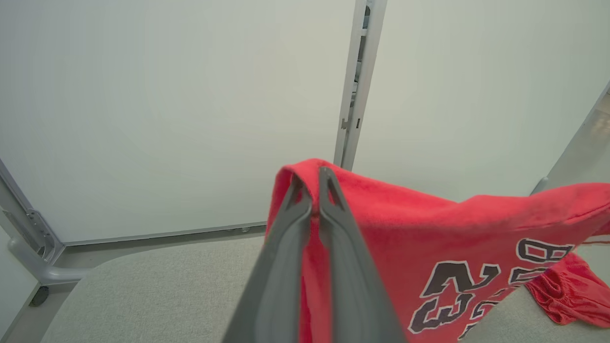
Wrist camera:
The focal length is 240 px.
The scene depth at the surface at (390,202) is 15 cm.
The camera is separated from the surface at (435,217) by 16 cm.
The distance between the lens and the surface at (305,103) is 70 cm.
The real-world distance between the surface at (305,103) and the surface at (164,70) is approximately 37 cm.
In camera coordinates, the surface at (164,70) has a depth of 58 cm.
The offset in depth of the surface at (58,222) relative to the surface at (210,63) is 16 cm.
The depth of the surface at (122,72) is 56 cm.
Between the surface at (58,222) and the surface at (210,63), the distance is 73 cm.
